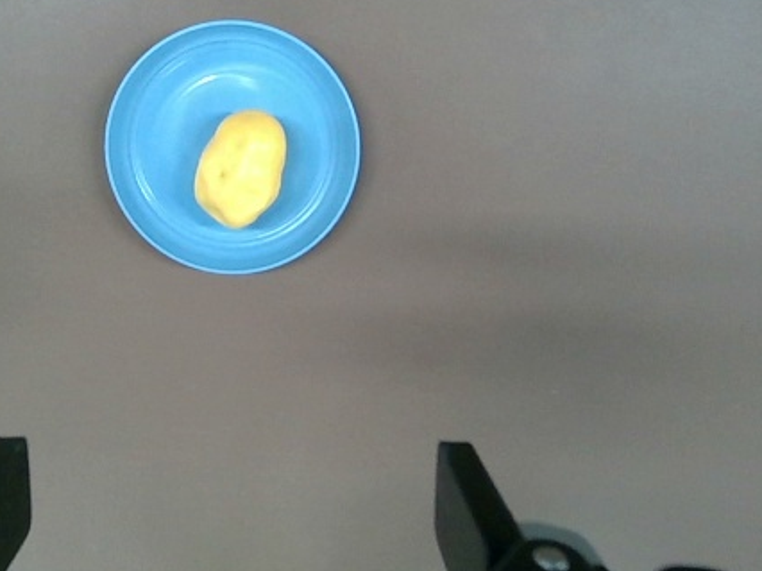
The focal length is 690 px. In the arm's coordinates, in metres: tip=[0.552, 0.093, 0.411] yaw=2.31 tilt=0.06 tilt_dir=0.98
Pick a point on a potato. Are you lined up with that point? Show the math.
Potato: pixel (242, 167)
Where the gripper would land: (259, 200)
Offset right in the picture ≈ -0.011 m
Offset up in the picture ≈ 0.025 m
Picture right, in the arm's axes = (cos(yaw), sin(yaw)) = (cos(2.31), sin(2.31)) = (-0.674, 0.739)
Picture up, in the arm's axes = (-sin(yaw), cos(yaw)) = (-0.739, -0.674)
Move = offset right · picture right + offset up · picture up = -0.011 · (-0.674, 0.739) + 0.025 · (-0.739, -0.674) = (-0.011, -0.025) m
Goal = tip + move = (0.552, 0.093) + (-0.011, -0.025) = (0.541, 0.068) m
Distance to move = √((-0.011)² + (-0.025)²) = 0.027 m
Lined up (within 0.02 m)? 0.027 ≥ 0.02, so no
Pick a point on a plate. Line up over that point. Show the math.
Plate: pixel (143, 158)
Where the gripper would land: (259, 200)
Offset right in the picture ≈ -0.092 m
Offset up in the picture ≈ 0.028 m
Picture right, in the arm's axes = (cos(yaw), sin(yaw)) = (cos(2.31), sin(2.31)) = (-0.674, 0.739)
Picture up, in the arm's axes = (-sin(yaw), cos(yaw)) = (-0.739, -0.674)
Move = offset right · picture right + offset up · picture up = -0.092 · (-0.674, 0.739) + 0.028 · (-0.739, -0.674) = (0.041, -0.087) m
Goal = tip + move = (0.552, 0.093) + (0.041, -0.087) = (0.593, 0.006) m
Distance to move = √(0.041² + (-0.087)²) = 0.096 m
Already lined up (within 0.02 m)? 0.096 ≥ 0.02, so no
